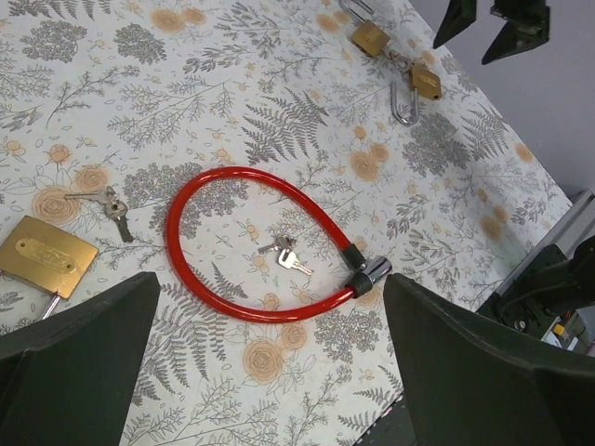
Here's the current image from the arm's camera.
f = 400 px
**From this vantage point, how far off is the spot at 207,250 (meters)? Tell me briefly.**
In camera coordinates, the spot at 207,250 has a depth of 0.396 meters.

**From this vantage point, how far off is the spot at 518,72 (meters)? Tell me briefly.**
In camera coordinates, the spot at 518,72 has a depth of 0.761 meters.

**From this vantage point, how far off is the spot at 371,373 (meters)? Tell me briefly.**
In camera coordinates, the spot at 371,373 has a depth of 0.417 meters.

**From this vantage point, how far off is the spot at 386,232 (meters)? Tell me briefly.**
In camera coordinates, the spot at 386,232 has a depth of 0.509 meters.

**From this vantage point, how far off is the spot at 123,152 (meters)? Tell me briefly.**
In camera coordinates, the spot at 123,152 has a depth of 0.399 meters.

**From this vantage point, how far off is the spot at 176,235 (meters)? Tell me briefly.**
In camera coordinates, the spot at 176,235 has a depth of 0.379 meters.

